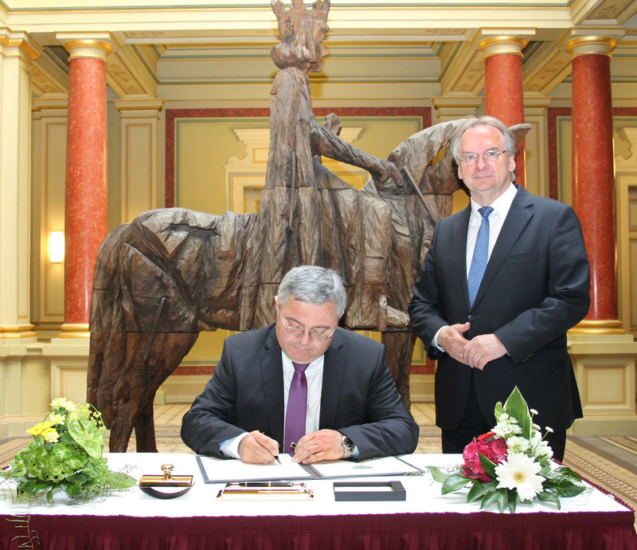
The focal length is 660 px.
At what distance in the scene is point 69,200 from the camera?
6.91 meters

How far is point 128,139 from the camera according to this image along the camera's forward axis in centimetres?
941

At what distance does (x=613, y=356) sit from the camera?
7.03 m

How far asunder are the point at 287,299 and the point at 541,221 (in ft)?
3.19

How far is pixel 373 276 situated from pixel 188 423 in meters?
1.81

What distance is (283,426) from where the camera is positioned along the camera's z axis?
228 cm

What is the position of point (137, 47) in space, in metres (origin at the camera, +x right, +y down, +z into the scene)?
(-2.29, -2.87, 8.34)

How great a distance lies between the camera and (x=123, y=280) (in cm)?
392

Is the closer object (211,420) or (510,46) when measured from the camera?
(211,420)

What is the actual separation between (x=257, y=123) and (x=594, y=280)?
16.9 feet

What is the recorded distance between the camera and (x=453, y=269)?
2504 mm

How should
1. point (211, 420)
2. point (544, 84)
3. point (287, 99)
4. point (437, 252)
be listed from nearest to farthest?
1. point (211, 420)
2. point (437, 252)
3. point (287, 99)
4. point (544, 84)

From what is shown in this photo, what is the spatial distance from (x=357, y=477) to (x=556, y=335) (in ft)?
3.11

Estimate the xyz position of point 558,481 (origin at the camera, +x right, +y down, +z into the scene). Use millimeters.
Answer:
(563, 483, 1549)

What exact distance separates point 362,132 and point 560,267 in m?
7.62

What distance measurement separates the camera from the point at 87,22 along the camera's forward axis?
22.9ft

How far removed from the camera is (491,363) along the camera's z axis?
238 centimetres

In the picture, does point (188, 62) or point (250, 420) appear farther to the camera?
point (188, 62)

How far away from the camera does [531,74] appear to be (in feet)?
28.3

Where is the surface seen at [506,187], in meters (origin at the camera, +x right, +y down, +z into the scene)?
(0.71, -0.33, 2.49)

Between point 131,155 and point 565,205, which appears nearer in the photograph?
point 565,205

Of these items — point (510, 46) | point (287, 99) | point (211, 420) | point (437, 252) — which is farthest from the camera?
point (510, 46)

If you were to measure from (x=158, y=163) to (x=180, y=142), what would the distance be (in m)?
0.44
